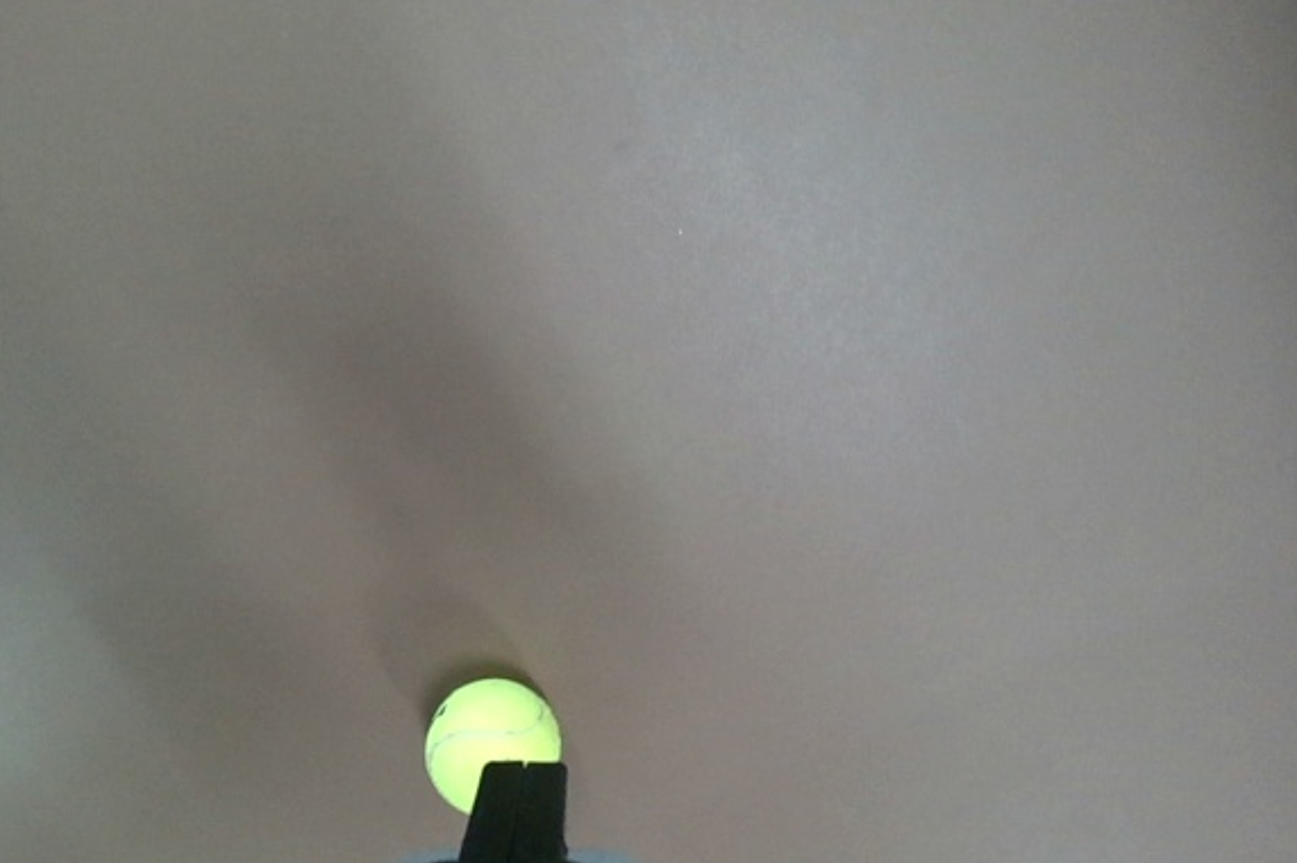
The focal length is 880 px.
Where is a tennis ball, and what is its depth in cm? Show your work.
Location: (487, 721)
Edges: (428, 770), (544, 702)
Size in pixels = √((544 - 428)² + (770 - 702)²) = 134 px
Real size ≈ 6.4 cm
Depth = focal length · real size / size in pixels = 880 · 6.4 / 134 = 42.0 cm
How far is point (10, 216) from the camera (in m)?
0.415
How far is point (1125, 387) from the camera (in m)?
0.403
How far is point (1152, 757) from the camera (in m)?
0.447
